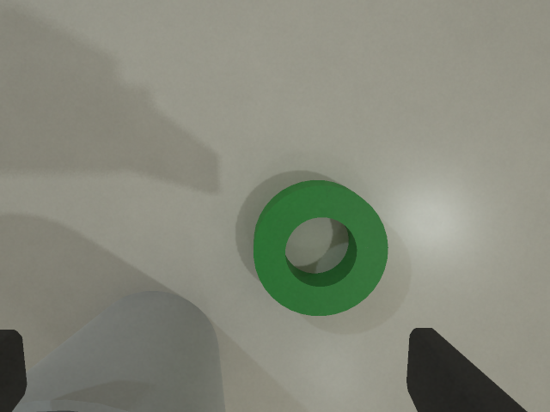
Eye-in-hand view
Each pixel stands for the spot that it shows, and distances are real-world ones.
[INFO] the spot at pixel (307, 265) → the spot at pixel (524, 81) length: 0.133 meters
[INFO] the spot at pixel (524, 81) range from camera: 0.222 meters
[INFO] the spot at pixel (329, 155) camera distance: 0.225 meters
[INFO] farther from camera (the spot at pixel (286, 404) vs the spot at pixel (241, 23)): the spot at pixel (286, 404)
